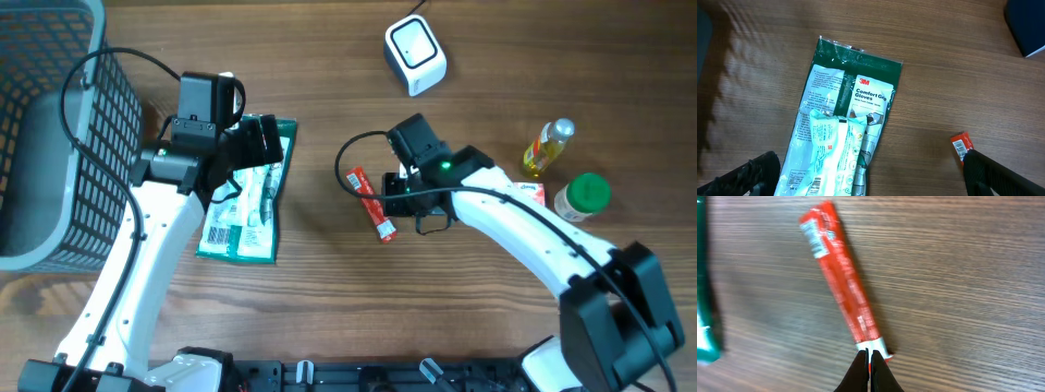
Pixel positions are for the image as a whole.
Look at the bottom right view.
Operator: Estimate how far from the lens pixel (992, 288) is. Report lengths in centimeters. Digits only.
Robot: 13.1
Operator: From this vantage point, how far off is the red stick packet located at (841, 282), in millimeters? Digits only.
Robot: 150
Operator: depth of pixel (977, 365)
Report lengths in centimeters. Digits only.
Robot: 14.8
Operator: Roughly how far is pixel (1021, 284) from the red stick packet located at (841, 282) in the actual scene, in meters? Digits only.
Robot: 0.135
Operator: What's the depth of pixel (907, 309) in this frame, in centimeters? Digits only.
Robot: 15.2
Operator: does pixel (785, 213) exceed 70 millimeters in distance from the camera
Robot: Yes
